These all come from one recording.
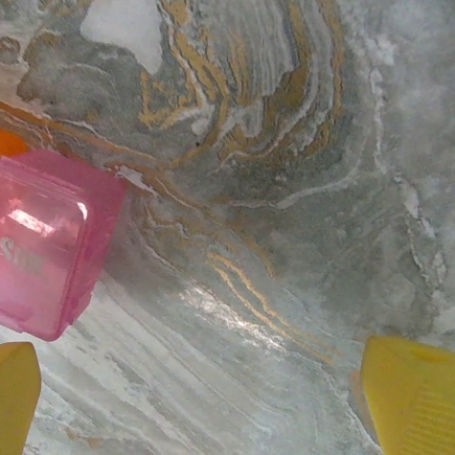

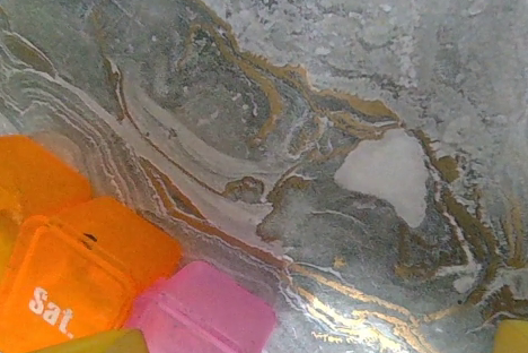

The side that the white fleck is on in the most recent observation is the right.
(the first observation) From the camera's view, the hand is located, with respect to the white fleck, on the right.
